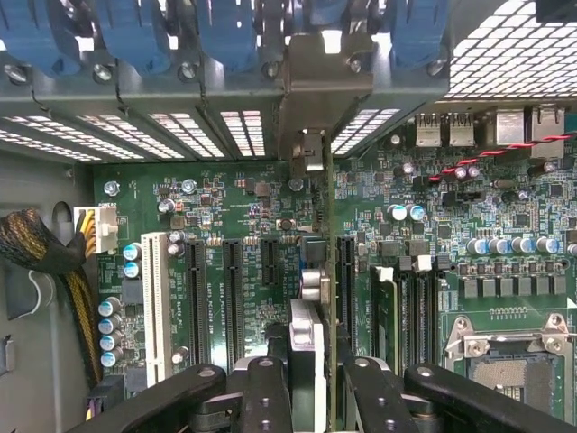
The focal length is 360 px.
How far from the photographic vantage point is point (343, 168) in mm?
198

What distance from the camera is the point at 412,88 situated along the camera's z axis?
8.9 cm

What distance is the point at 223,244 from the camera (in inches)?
7.61

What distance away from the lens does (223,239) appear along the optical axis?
0.196m

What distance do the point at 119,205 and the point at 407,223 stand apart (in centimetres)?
16.0

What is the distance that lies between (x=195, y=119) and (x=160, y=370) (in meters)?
0.138

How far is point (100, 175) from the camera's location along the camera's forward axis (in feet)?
0.633

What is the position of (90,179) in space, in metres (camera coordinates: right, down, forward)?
(-0.109, -0.023, 0.194)

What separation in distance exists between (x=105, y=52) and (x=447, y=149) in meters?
0.176

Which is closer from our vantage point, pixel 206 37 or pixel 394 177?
pixel 206 37

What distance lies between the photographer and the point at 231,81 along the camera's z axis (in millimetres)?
87

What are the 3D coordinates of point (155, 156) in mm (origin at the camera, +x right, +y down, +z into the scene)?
(-65, -32, 176)

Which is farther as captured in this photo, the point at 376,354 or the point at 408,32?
the point at 376,354

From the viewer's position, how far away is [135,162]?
0.193 metres

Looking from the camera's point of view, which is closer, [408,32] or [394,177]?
[408,32]

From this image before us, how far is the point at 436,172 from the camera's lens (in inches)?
7.87

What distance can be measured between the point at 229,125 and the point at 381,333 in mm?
133

